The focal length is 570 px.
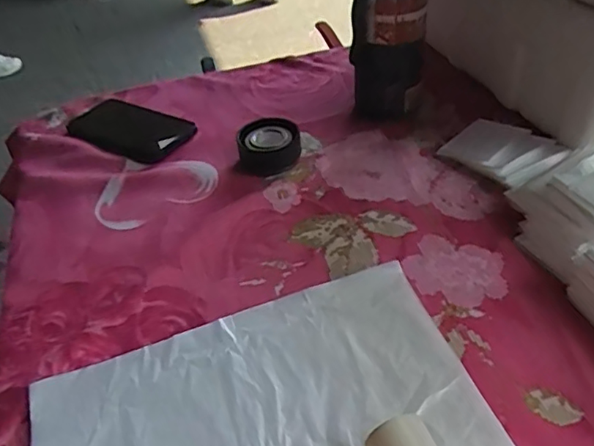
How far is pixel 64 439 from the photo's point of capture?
15.31 inches

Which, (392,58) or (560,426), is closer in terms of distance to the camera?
(560,426)

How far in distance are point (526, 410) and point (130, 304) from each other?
0.317 m

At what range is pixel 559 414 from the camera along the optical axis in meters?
0.390

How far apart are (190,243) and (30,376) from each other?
170mm

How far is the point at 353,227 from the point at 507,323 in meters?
0.160

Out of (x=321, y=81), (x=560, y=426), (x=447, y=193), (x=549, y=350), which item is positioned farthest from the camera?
(x=321, y=81)

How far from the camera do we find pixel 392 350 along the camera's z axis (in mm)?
429

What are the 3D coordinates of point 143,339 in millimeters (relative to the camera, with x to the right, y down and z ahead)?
(-124, 94, 460)

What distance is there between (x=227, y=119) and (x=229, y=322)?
12.13 inches

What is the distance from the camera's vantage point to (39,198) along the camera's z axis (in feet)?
1.980

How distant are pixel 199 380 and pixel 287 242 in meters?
0.158

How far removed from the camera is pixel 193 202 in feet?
1.881

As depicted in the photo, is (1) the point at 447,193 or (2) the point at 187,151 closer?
(1) the point at 447,193

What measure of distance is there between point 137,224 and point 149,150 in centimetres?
15.3

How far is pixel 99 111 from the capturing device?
0.666m

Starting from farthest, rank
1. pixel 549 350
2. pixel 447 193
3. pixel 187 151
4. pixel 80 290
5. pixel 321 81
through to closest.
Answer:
pixel 321 81 > pixel 187 151 > pixel 447 193 > pixel 80 290 > pixel 549 350

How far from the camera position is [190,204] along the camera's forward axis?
0.574 meters

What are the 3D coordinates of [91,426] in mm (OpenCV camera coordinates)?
(-143, 141, 395)

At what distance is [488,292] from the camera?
47.1 cm

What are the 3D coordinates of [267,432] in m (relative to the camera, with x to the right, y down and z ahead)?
(-0.020, 0.143, 0.388)

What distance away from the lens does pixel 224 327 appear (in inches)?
17.66
